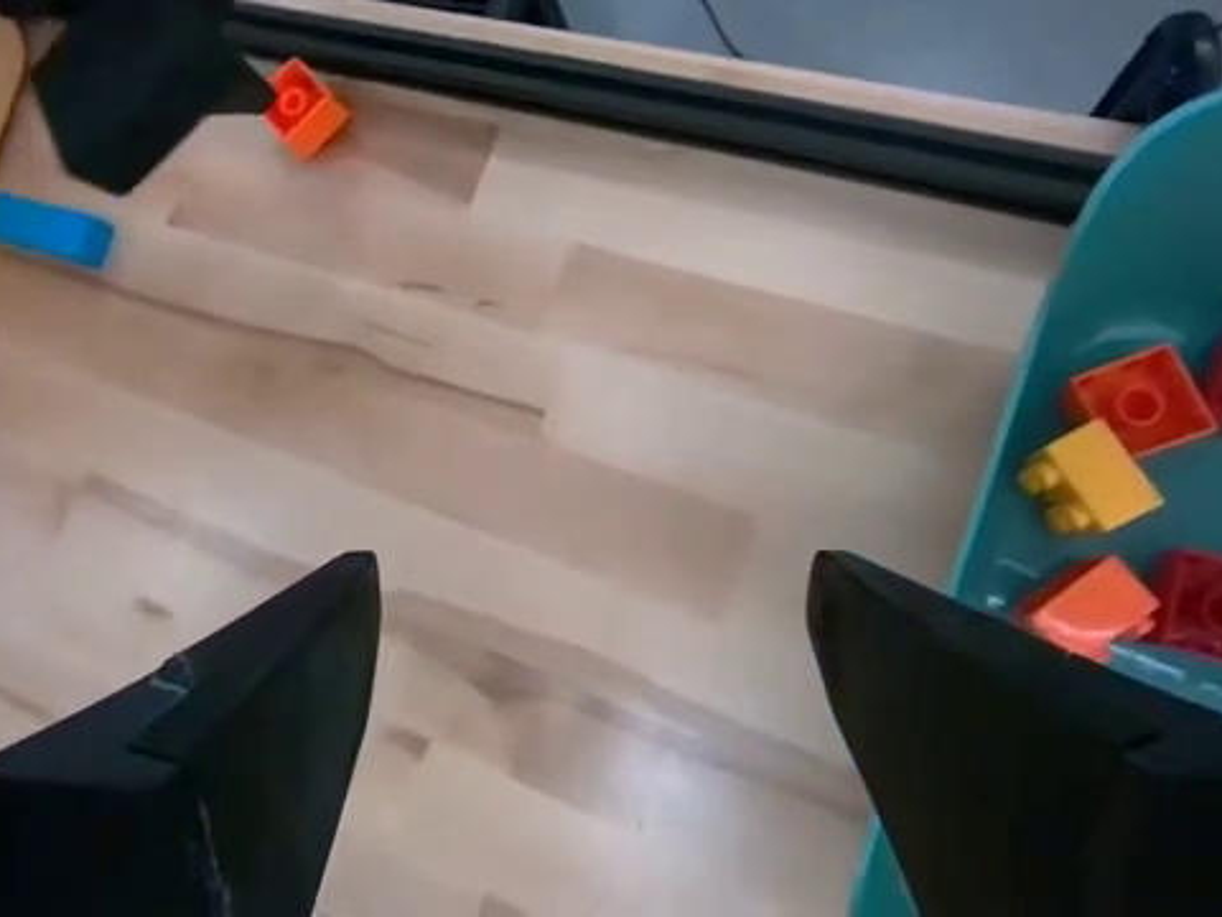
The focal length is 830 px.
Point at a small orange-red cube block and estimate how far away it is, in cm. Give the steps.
Location: (304, 115)
Edge pixels: (271, 79), (328, 141)
Size in the image = √((328 - 271)² + (141 - 79)²) = 84 px
Physical size ≈ 4.1 cm
Depth = focal length × physical size / size in the image = 830 × 4.1 / 84 = 40.5 cm
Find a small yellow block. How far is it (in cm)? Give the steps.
Location: (1085, 480)
Edge pixels: (1057, 442), (1115, 529)
Size in the image = √((1115 - 1057)² + (529 - 442)²) = 105 px
Physical size ≈ 3.2 cm
Depth = focal length × physical size / size in the image = 830 × 3.2 / 105 = 25.3 cm
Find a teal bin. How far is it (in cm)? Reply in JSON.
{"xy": [1215, 225], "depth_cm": 23.4}
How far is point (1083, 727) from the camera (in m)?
0.06
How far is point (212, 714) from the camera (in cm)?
6.4
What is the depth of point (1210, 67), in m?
0.26
